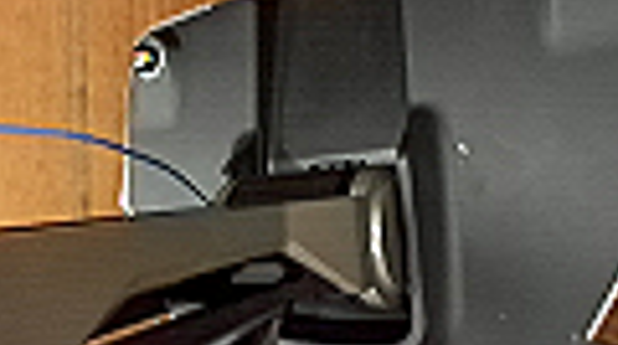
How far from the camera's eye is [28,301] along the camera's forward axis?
7.57 inches

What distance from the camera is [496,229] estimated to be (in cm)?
39.1

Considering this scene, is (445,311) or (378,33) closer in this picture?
(445,311)

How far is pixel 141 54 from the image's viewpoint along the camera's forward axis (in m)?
0.647

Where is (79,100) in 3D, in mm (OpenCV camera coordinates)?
(-556, -179, 1188)

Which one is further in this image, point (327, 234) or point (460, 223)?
point (460, 223)

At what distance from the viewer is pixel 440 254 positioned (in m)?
0.396

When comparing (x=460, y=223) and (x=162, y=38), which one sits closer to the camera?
(x=460, y=223)

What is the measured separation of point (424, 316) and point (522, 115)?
19.2 cm

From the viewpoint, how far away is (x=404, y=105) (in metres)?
0.473

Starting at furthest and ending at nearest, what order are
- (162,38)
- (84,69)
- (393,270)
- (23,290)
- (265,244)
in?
(84,69) > (162,38) > (393,270) > (265,244) > (23,290)

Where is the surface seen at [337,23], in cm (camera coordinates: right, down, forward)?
(3.5, -18.0, 54.9)

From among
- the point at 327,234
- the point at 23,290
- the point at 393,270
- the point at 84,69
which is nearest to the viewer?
the point at 23,290

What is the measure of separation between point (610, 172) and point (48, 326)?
382 millimetres

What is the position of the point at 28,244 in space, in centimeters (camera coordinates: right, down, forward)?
(-10.3, 2.6, 18.5)

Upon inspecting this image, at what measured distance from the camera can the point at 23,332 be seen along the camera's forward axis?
185 mm

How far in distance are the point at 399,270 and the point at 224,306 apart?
15.7 centimetres

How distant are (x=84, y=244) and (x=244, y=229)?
92mm

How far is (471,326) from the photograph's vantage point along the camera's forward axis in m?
0.391

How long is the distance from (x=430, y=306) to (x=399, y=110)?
198 millimetres

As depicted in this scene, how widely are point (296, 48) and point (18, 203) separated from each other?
1102 millimetres

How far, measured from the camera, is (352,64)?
20.62 inches

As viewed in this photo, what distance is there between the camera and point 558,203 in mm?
370
